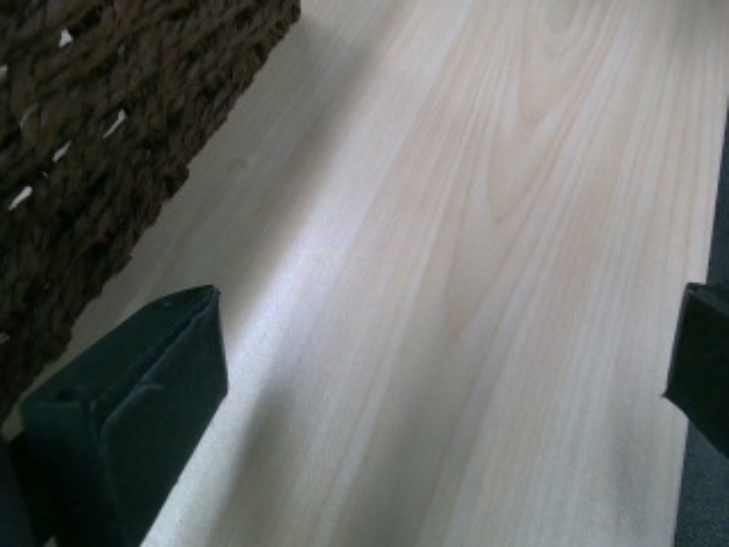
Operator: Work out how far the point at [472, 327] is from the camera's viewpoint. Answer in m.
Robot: 0.138
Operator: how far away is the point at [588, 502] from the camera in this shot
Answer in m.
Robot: 0.121
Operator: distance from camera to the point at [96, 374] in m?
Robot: 0.065
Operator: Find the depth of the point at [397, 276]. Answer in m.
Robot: 0.143
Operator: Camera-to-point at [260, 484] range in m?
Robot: 0.118
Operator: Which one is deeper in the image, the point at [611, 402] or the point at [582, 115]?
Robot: point at [582, 115]
